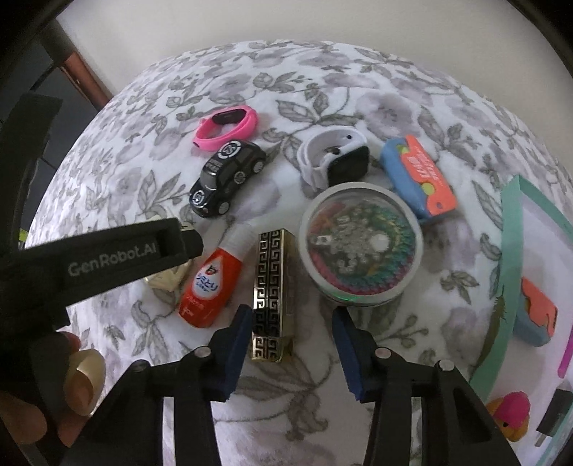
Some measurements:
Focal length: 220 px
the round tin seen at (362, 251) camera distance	11.1 centimeters.
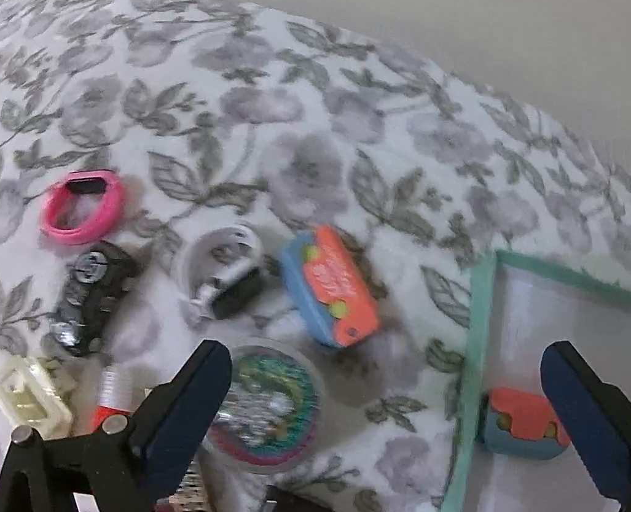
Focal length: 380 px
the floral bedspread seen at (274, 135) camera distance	27.2 centimeters.
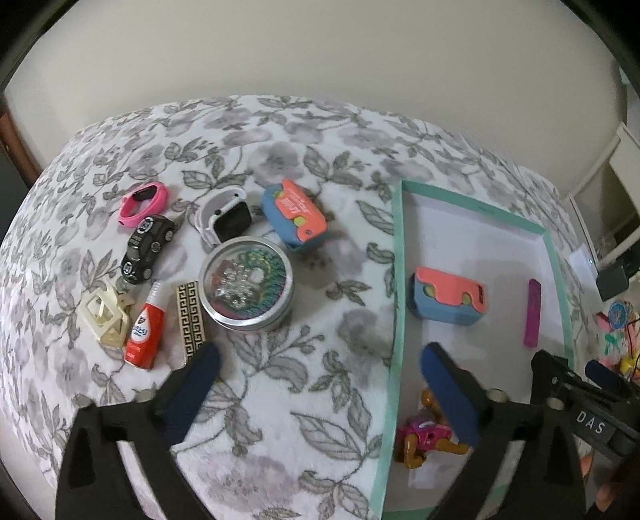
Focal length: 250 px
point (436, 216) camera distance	23.9 centimeters.
